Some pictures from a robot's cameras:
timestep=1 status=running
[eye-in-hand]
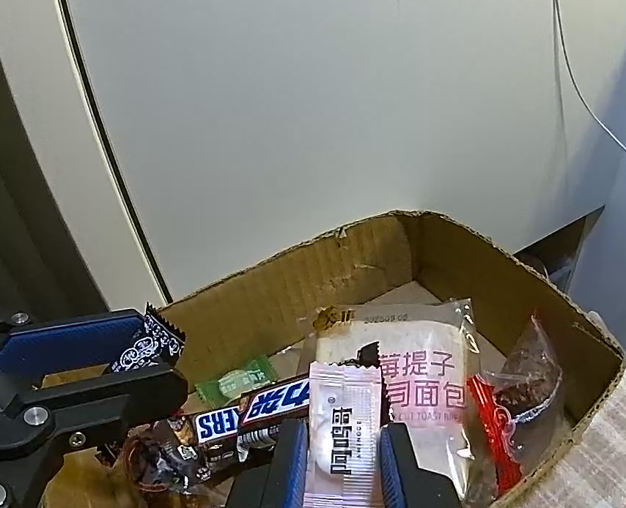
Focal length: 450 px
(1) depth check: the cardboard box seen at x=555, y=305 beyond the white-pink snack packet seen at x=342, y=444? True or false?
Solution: True.
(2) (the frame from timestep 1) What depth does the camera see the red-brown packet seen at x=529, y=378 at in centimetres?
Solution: Roughly 18 cm from the viewpoint.
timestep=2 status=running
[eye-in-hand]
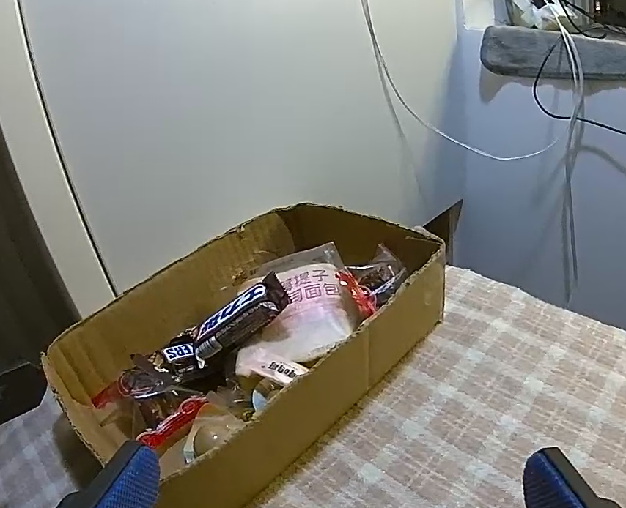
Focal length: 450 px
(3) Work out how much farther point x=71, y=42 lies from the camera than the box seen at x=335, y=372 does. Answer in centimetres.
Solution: 6 cm behind.
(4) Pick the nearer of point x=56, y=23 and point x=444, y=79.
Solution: Point x=56, y=23, by the look of it.
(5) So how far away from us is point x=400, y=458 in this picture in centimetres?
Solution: Around 24 cm.
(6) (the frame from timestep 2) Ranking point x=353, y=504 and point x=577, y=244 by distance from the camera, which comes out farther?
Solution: I'd go with point x=577, y=244.
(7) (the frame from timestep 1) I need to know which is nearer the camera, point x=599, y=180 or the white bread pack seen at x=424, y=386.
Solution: The nearer one is the white bread pack seen at x=424, y=386.
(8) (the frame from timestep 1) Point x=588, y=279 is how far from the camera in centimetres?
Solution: About 69 cm.
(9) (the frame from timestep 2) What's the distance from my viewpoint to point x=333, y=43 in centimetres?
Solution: Close to 50 cm.
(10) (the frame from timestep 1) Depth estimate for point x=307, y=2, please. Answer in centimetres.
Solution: The depth is 26 cm.
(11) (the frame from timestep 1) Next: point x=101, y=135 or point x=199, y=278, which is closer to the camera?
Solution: Point x=101, y=135 sits closer.
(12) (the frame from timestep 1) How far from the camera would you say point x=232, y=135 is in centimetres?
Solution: Point x=232, y=135 sits about 29 cm away.
